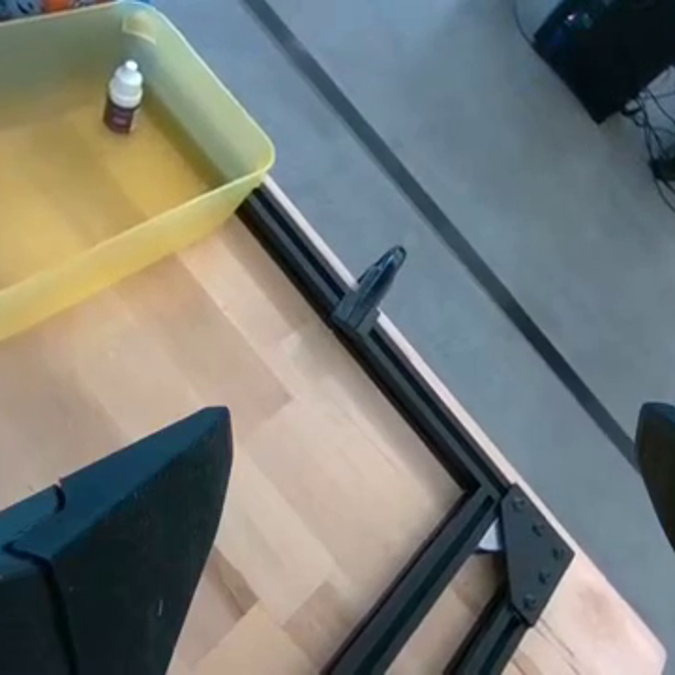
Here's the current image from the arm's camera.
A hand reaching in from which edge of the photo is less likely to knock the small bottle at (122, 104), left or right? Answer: right
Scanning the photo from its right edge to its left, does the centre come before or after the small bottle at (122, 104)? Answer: before
